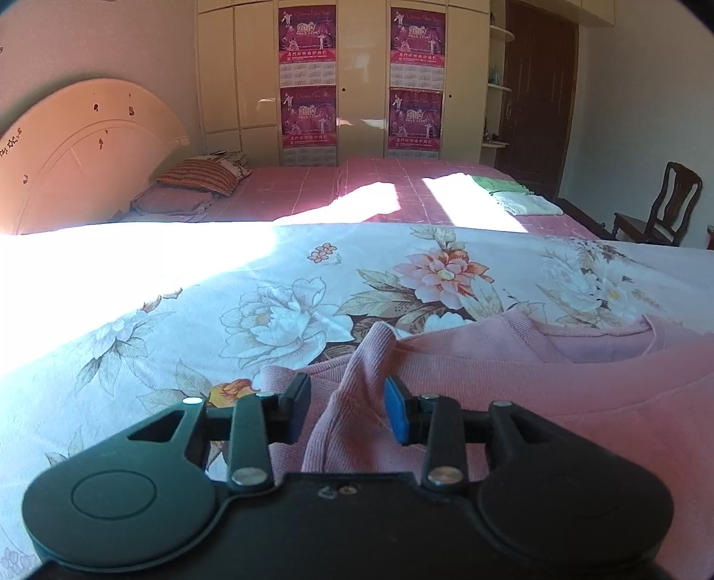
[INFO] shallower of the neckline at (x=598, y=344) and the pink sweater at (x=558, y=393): The pink sweater.
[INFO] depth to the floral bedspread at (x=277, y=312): 10.2 inches.
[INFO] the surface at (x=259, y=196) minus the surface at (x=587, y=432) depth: 48.5 inches.
